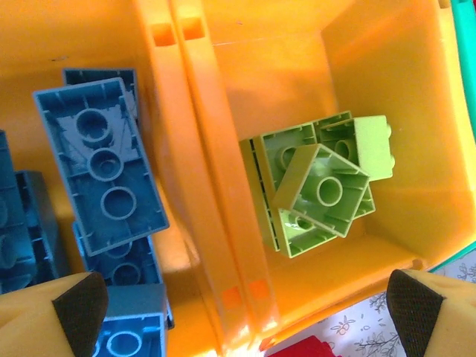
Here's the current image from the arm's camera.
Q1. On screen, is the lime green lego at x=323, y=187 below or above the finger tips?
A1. Above.

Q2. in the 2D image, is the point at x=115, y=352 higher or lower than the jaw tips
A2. Lower.

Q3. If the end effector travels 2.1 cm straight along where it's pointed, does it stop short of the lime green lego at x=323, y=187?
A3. Yes.

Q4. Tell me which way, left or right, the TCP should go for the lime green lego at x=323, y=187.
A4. Right.

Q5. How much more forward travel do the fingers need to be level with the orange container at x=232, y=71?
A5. Around 11.5 cm.

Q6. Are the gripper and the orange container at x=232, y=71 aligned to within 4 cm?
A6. No.

